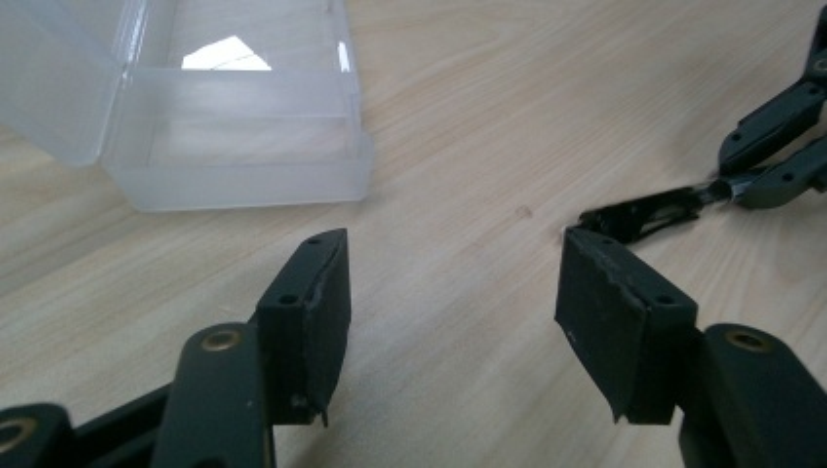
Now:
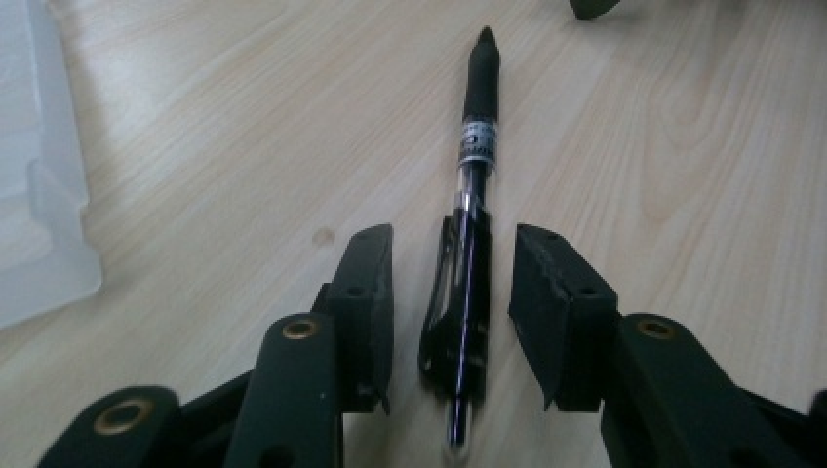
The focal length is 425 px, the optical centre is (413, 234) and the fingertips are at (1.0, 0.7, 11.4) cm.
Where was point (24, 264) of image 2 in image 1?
[314, 164]
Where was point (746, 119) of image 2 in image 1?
out of view
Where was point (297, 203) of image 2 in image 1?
[505, 182]
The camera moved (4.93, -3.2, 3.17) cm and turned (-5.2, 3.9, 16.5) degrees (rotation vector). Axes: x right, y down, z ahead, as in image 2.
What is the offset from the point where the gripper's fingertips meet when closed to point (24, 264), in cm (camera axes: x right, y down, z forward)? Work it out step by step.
Match in image 1: (314, 164)
Lens distortion: small
Without the rotation = (314, 164) rotated by (5.2, -3.9, -16.5) degrees = (259, 159)
Parallax in x = 259 - 24 = 235 px
Pixels from centre = 259 - 413 = -154 px
Depth = (focal length · move right - pixels from centre · move ahead) / parallax = (425 · 4.93 - (-154) · 3.17) / 235 = (2095.25 - (-488.18)) / 235 = 2583.43 / 235 = 11.0 cm
Right of the camera = (x - centre x) · depth / focal length = (24 - 413) · 11.0 / 425 = -10.1 cm
Down from the camera = (y - centre y) · depth / focal length = (264 - 234) · 11.0 / 425 = 0.8 cm
From the fingertips = (right, down, depth) - fingertips = (-10.1, 0.8, 11.0) - (1.0, 0.7, 11.4) = (-11.1, 0.1, -0.4) cm
Would the fingertips close on that exact spot? no
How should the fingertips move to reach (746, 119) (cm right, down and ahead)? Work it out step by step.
Match in image 1: out of view, so can't triangulate
Estimated depth ≈ 16.2 cm
Right of the camera = (x - centre x) · depth / focal length = (746 - 413) · 16.2 / 425 = 12.7 cm
Down from the camera = (y - centre y) · depth / focal length = (119 - 234) · 16.2 / 425 = -4.4 cm
From the fingertips = (right, down, depth) - fingertips = (12.7, -4.4, 16.2) - (1.0, 0.7, 11.4) = (11.7, -5.1, 4.8) cm
Would the fingertips close on that exact spot? no
